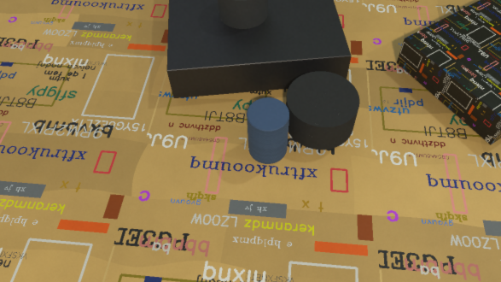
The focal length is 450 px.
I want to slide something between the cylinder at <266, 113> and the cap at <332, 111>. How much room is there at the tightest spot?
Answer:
~0.7 cm
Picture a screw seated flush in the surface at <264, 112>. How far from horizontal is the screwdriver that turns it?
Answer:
~90 degrees
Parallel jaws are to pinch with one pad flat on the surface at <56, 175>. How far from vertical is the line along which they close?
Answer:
~0 degrees
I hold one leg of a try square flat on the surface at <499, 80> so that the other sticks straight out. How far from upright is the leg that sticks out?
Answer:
~0 degrees
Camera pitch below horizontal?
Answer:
~56 degrees
